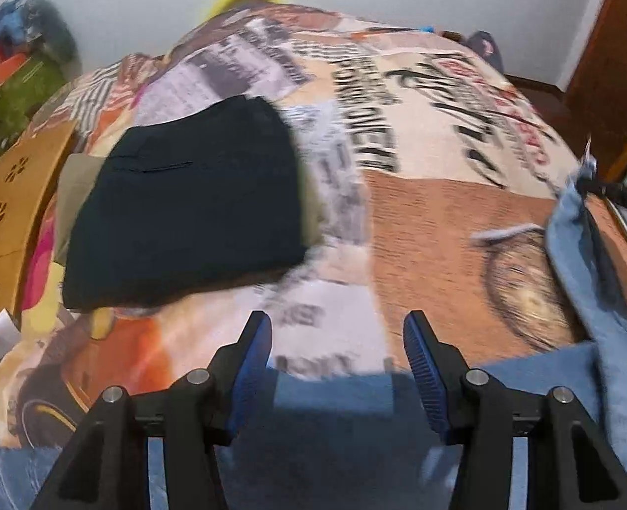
Out of the jeans near [327, 442] and point [147, 96], closest to the camera is the jeans near [327, 442].
Out of point [288, 198] and point [486, 334], closest to the camera is point [486, 334].
Out of the folded black garment near [182, 204] and point [411, 117], closest to the camera is the folded black garment near [182, 204].
Out of point [95, 192] and point [302, 34], closest to the camera is point [95, 192].
